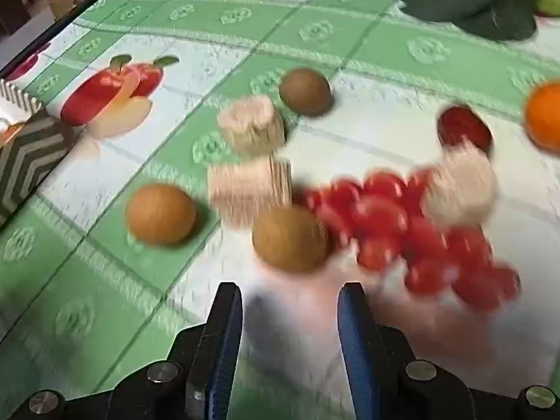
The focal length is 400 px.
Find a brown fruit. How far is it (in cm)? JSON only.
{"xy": [291, 239], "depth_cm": 12.6}
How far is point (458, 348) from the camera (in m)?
0.11
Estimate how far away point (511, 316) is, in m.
0.11
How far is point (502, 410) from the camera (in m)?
0.06
